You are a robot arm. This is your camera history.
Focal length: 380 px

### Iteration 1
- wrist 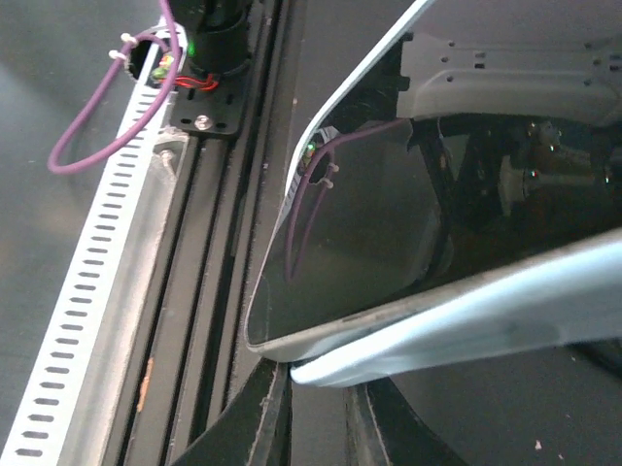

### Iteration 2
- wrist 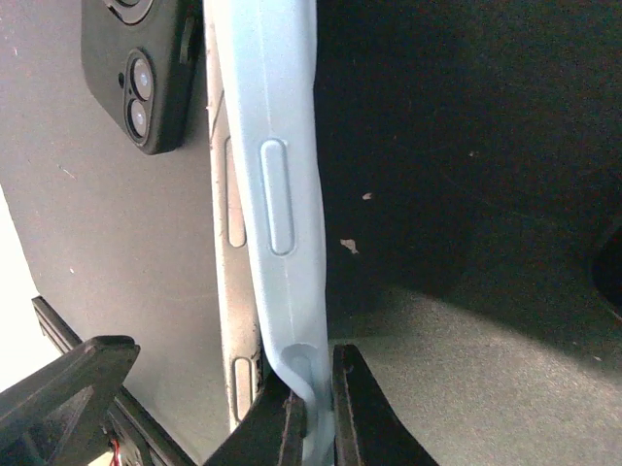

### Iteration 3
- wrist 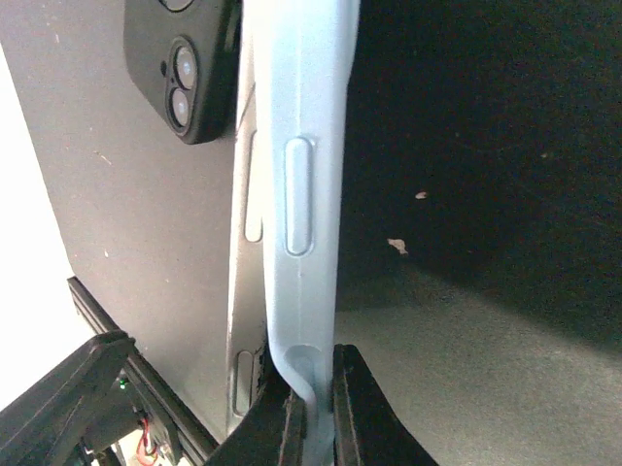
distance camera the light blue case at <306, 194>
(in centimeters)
5.7cm
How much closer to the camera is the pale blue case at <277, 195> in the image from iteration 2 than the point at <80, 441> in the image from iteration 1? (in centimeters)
22.0cm
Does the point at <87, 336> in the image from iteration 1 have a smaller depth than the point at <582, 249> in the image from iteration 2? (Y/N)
N
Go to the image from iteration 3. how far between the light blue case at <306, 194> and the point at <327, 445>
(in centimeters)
5.2cm
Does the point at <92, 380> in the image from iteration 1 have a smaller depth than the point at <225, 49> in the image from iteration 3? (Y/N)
N
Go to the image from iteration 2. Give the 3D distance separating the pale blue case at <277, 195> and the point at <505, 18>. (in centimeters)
6.0cm
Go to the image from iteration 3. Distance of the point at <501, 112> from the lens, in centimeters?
8.3cm
